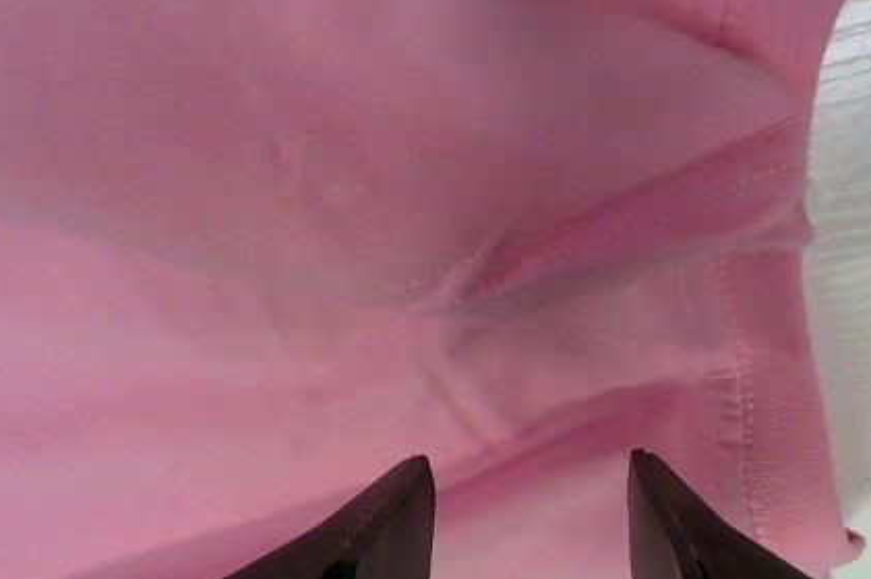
Q1. Left or right of the gripper: the pink shirt at pixel (307, 114)?
A1. left

